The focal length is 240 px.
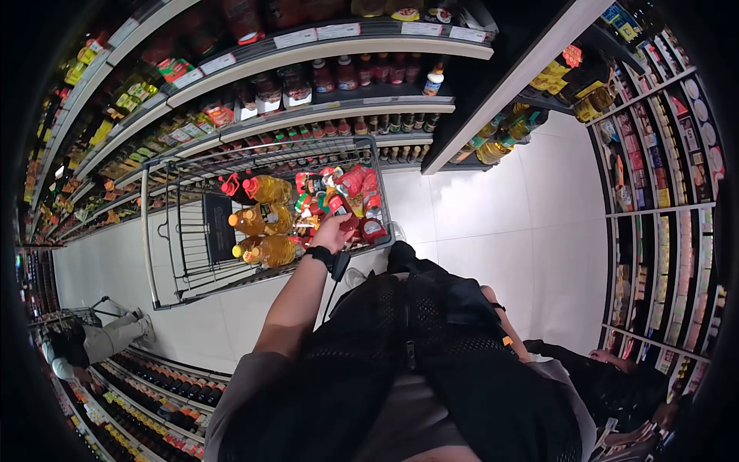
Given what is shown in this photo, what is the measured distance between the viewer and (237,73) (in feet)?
1.407

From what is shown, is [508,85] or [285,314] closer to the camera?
[285,314]

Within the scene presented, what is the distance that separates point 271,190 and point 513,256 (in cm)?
165.2

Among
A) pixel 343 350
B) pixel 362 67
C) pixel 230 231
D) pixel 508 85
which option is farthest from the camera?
pixel 230 231

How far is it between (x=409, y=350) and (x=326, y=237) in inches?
14.53

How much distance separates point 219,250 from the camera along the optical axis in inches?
30.09

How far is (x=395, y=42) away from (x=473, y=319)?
1.866 ft

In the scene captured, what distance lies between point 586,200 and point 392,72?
1.936m

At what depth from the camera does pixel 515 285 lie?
1.527m

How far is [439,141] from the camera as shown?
1.063 metres

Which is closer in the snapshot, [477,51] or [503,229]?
[477,51]

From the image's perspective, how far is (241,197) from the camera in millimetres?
814

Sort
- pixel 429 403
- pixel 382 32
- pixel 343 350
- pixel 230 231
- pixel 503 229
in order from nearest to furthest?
pixel 429 403 → pixel 343 350 → pixel 382 32 → pixel 230 231 → pixel 503 229

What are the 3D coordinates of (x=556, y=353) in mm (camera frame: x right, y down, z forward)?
(1322, 880, 1163)

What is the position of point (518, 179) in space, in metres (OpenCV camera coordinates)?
(1.133, -0.415, 1.578)

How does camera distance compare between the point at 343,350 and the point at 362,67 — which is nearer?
the point at 343,350

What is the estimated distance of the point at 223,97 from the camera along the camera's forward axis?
28.53 inches

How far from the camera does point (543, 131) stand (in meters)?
1.581

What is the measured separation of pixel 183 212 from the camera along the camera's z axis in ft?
2.047

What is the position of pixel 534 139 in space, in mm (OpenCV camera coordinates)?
(1394, -805, 1586)

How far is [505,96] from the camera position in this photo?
555mm

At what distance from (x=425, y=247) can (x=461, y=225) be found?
292 millimetres

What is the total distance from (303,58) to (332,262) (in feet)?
1.671
